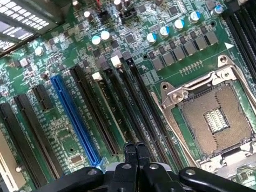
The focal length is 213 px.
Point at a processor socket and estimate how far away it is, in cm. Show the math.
Position in the image: (217, 119)
Opposite edges: (196, 78), (242, 164)
Span in the image = √((242 − 196)² + (164 − 78)²) = 98 px
Physical span ≈ 8.4 cm
Depth = focal length × physical span ÷ span in the image = 213 × 8.4 ÷ 98 = 18.3 cm
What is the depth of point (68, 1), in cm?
19.8
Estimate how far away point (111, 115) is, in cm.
18.6
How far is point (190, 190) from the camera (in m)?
0.097
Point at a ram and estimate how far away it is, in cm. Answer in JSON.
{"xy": [114, 115], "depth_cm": 19.8}
